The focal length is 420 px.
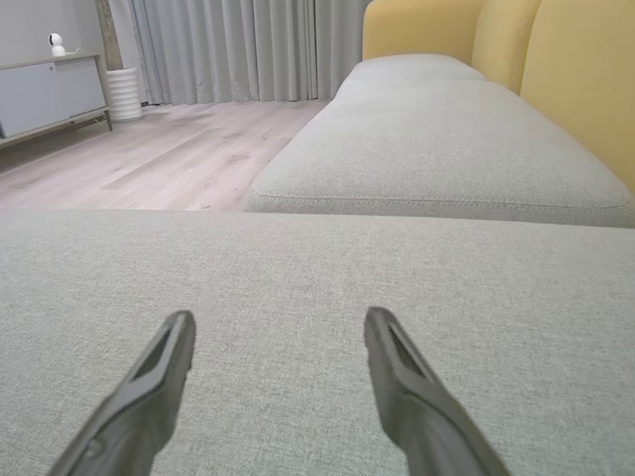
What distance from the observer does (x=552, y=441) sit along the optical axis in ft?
0.604

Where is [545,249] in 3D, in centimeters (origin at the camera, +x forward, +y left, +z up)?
(35.8, -18.2, -1.0)

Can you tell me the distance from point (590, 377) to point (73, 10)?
3780mm

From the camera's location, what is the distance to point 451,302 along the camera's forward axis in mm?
275

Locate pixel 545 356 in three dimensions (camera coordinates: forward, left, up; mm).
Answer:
(231, -122, -64)

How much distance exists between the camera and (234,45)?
367.9cm

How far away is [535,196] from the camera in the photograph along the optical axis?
573 millimetres

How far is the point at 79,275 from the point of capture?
1.044 feet

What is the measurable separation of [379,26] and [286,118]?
791 millimetres

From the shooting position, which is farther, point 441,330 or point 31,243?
point 31,243

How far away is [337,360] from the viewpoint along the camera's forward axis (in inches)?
8.95

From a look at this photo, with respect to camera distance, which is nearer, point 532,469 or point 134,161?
point 532,469

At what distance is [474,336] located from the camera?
0.246 metres

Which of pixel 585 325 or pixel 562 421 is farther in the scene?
pixel 585 325

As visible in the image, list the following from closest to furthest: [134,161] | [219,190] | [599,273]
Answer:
[599,273]
[219,190]
[134,161]

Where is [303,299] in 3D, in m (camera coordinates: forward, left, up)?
(0.277, 0.009, -0.041)

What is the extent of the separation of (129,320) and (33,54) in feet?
10.611

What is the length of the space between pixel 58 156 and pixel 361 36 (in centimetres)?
240.8

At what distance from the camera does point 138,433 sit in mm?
68

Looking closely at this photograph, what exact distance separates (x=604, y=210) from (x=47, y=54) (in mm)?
3353

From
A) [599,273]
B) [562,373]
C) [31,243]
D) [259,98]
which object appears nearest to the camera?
[562,373]

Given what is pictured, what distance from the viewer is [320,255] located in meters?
0.338

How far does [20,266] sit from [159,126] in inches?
114.89
